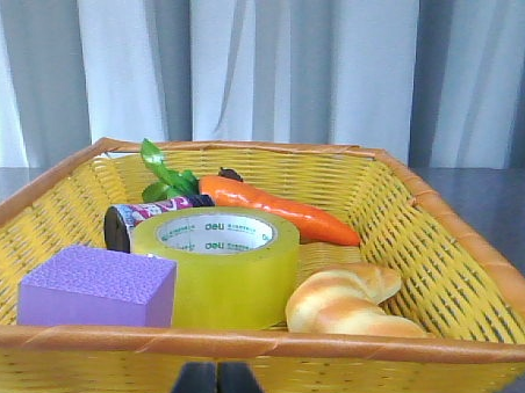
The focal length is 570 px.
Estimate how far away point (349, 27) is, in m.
0.67
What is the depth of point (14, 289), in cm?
34.7
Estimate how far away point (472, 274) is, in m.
0.30
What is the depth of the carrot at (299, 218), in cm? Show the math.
True size ≈ 14.1 cm
Edge pixels: (200, 181), (358, 241)
Size in pixels = √((358 − 200)² + (241 − 181)²) = 169 px
Distance from the camera = focal length × true size / size in pixels = 570 × 14.1 / 169 = 47.6 cm
